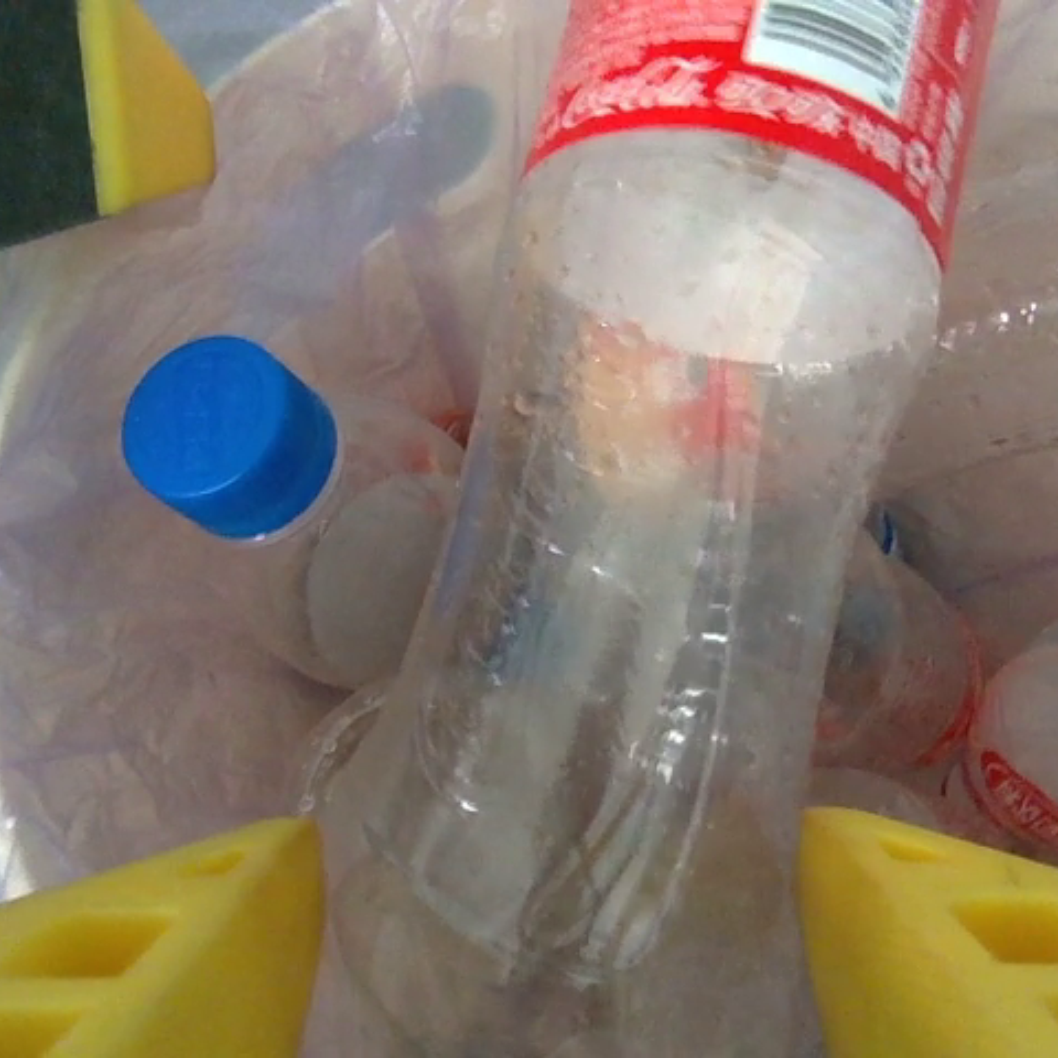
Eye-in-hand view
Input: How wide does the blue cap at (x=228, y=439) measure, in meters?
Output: Approximately 0.033 m.
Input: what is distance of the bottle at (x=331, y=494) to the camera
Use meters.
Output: I'd say 0.147 m.
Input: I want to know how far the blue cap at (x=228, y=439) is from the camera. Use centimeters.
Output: Depth: 13.2 cm.
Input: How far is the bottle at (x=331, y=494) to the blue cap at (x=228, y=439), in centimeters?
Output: 2.1 cm
